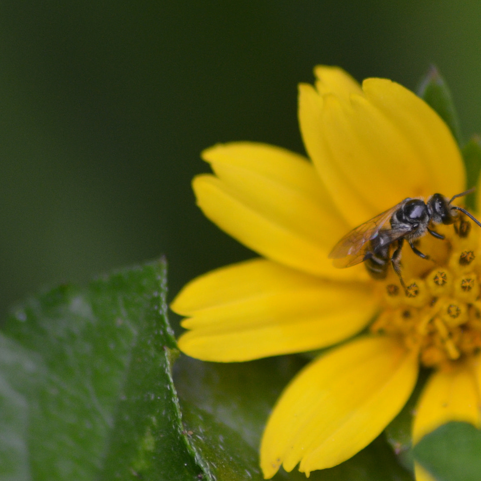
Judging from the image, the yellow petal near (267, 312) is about 11 mm long.
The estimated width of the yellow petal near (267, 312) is 5 mm.
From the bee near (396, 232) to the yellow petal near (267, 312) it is 9 mm.
